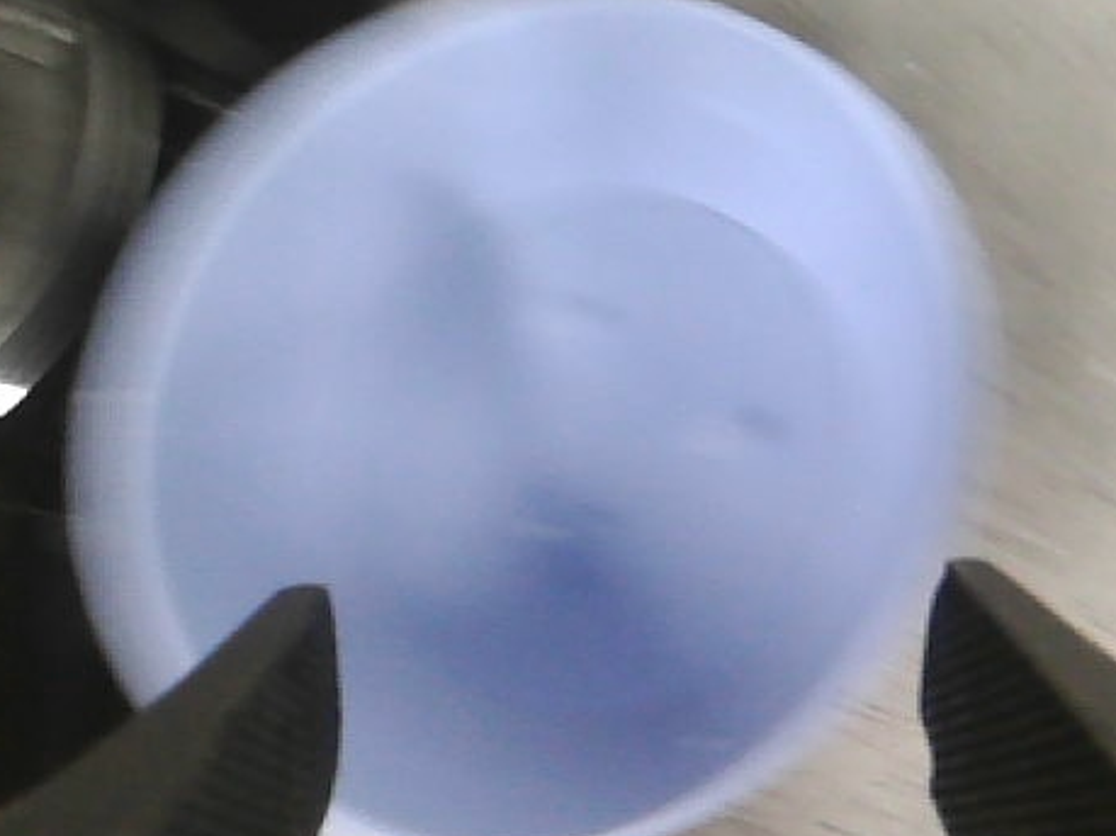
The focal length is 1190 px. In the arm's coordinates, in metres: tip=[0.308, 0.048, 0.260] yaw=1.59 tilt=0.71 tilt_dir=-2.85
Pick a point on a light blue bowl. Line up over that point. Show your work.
Light blue bowl: pixel (548, 326)
Spot straight below the gripper: (762, 685)
Offset right in the picture ≈ -0.047 m
Offset up in the picture ≈ 0.079 m
Picture right, in the arm's axes = (cos(yaw), sin(yaw)) = (cos(1.59), sin(1.59)) = (-0.019, 1.000)
Picture up, in the arm's axes = (-sin(yaw), cos(yaw)) = (-1.000, -0.019)
Move = offset right × picture right + offset up × picture up = -0.047 × (-0.019, 1.000) + 0.079 × (-1.000, -0.019) = (-0.078, -0.049) m
Goal = tip + move = (0.308, 0.048) + (-0.078, -0.049) = (0.230, -0.001) m
Length of the move = √((-0.078)² + (-0.049)²) = 0.092 m
Lined up already (within 0.02 m)? 0.092 ≥ 0.02, so no
